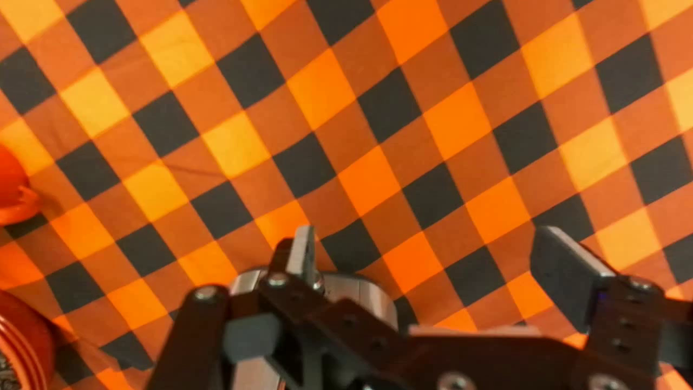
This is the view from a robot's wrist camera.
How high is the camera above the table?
The camera is at 31.0 centimeters.
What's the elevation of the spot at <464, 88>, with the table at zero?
It's 0.0 centimeters up.
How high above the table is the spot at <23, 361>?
Its height is 6.4 centimeters.
